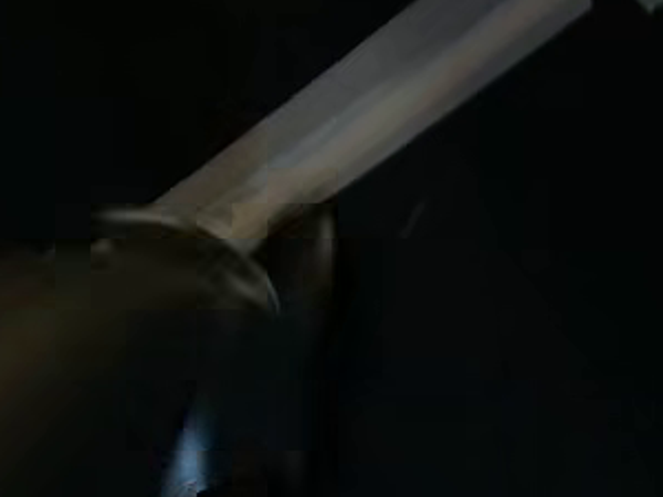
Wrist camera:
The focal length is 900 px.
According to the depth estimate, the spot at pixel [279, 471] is 10.3 cm from the camera.
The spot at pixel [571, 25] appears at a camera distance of 42.4 cm.
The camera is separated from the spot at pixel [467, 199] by 43.2 cm.
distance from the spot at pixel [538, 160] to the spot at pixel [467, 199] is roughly 3.9 cm
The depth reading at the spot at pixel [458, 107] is 43.3 cm.
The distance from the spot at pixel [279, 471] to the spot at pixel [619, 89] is 36.3 cm.
